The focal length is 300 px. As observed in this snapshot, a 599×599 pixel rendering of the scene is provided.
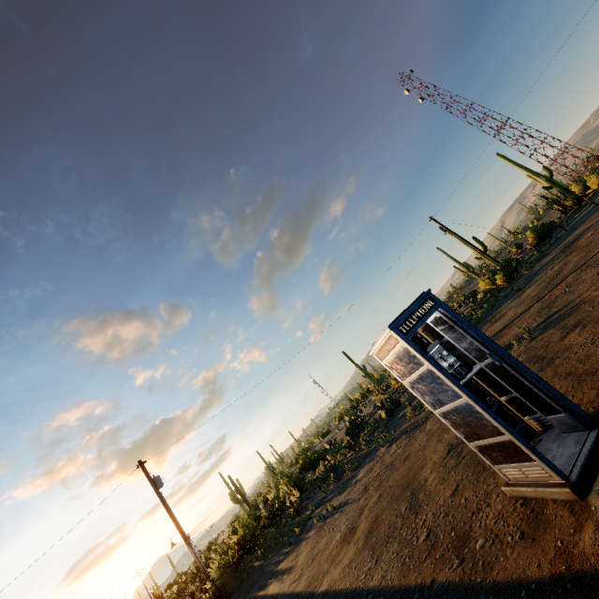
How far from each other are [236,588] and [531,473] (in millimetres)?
16200

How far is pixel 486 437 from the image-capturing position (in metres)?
4.00

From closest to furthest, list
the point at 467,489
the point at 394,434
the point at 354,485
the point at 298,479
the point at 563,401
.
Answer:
the point at 563,401, the point at 467,489, the point at 354,485, the point at 394,434, the point at 298,479

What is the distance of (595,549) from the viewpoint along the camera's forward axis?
106 inches

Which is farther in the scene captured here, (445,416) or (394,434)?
(394,434)

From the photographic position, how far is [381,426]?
18828 mm

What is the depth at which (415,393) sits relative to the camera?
4707 mm

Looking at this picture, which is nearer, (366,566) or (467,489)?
(467,489)

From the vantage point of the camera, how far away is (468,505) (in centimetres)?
480

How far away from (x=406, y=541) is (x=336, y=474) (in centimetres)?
1271

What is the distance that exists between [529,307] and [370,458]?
9488 millimetres

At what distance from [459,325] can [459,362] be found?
701 mm

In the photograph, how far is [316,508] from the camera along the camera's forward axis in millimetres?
14375

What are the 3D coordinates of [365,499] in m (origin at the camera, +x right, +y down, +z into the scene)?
(2.10, 6.35, 9.52)

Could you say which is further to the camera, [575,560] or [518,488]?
[518,488]

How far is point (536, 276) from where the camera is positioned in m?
16.8

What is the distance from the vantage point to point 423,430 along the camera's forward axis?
34.2 feet

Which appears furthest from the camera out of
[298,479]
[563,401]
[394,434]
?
[298,479]

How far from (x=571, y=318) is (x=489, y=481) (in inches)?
210

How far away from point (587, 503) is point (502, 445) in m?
0.86

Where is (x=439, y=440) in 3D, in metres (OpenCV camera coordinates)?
(3.92, 3.94, 8.38)

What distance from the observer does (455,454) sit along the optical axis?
675 centimetres

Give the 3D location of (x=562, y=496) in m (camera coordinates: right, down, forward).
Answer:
(2.97, 2.23, 3.39)
